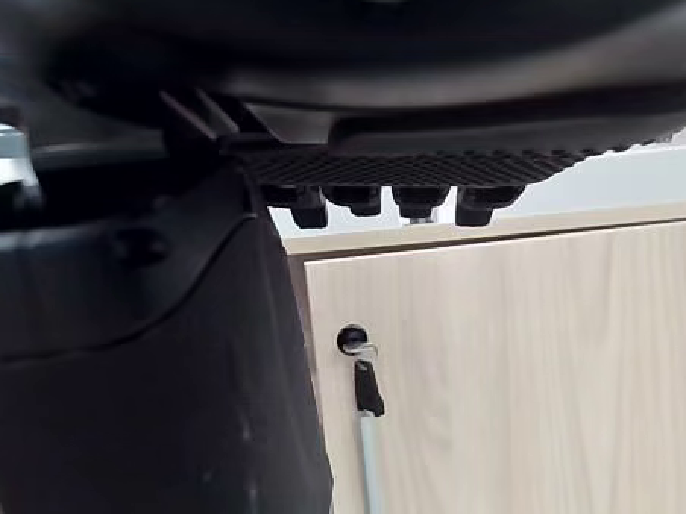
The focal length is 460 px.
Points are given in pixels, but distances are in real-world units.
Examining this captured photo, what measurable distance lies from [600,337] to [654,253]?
8.7cm

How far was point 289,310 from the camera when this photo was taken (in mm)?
66

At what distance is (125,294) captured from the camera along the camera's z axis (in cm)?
4.3

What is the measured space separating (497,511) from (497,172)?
483 mm

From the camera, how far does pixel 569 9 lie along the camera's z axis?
44mm

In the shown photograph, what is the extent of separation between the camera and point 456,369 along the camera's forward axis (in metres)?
0.438

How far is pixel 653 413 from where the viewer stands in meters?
0.419

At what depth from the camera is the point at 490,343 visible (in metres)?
0.431

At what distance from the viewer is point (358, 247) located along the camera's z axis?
44.2cm

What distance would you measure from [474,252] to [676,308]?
0.188 meters

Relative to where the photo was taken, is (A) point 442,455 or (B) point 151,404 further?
(A) point 442,455

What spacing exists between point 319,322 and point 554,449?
26.5 cm

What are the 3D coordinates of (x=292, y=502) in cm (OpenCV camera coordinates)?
(-0.7, 3.2, 5.7)

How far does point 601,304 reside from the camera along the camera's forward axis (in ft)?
1.365

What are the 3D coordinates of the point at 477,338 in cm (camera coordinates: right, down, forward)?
(12.9, 7.9, 43.3)

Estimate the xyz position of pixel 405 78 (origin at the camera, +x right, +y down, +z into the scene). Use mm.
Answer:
(7, -19, 50)

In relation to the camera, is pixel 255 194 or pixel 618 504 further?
pixel 618 504

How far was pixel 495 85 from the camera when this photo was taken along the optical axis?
0.166 feet

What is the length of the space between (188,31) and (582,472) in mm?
518

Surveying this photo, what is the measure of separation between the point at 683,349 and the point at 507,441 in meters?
0.182
